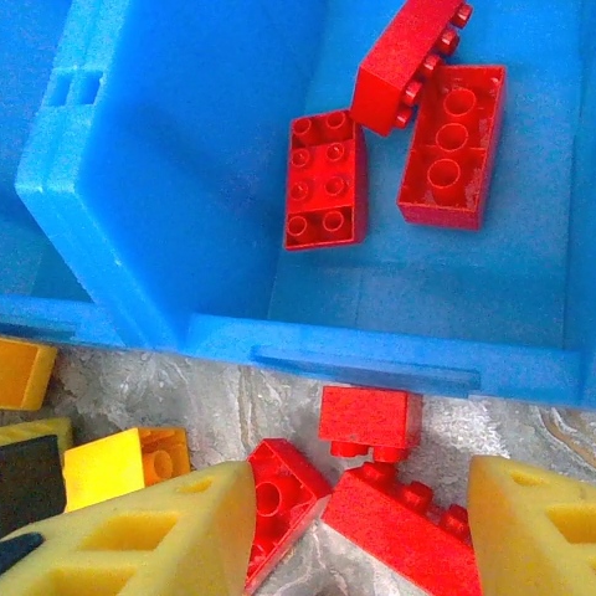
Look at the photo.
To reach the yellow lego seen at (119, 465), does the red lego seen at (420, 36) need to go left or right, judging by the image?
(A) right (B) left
(B)
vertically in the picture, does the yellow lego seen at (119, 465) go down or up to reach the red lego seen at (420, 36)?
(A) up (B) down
(A)
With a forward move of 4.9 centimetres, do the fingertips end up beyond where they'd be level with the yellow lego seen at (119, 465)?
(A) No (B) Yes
(A)
